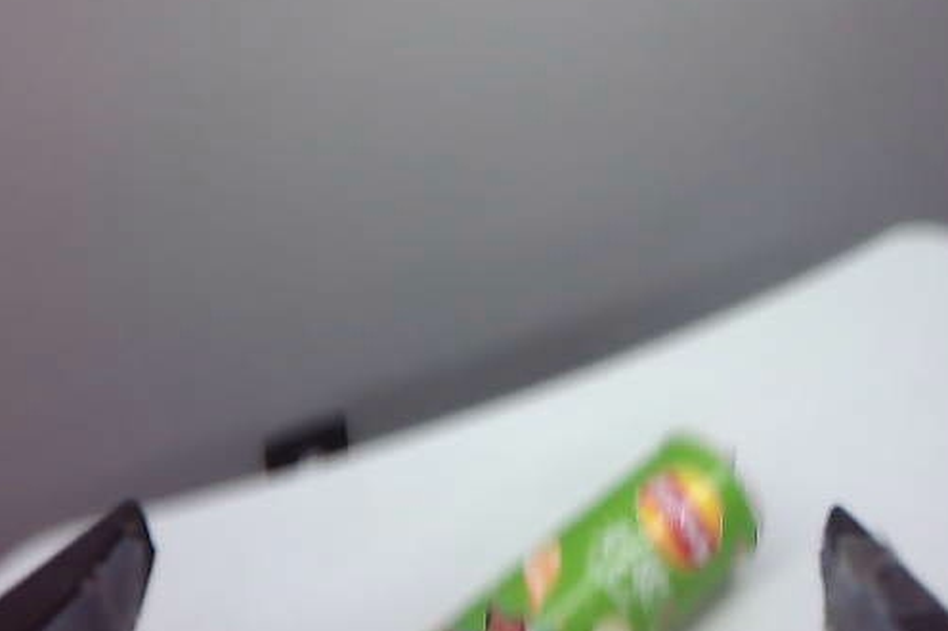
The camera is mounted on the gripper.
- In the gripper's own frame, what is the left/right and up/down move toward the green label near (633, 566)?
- Right by 1.5 inches; down by 10.0 inches
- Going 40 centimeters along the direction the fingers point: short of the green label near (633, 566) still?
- No
